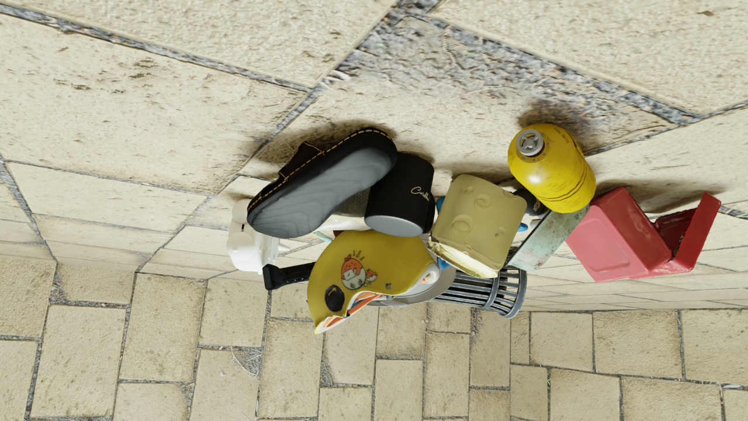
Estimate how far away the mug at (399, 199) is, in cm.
71.1
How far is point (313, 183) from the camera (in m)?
0.66
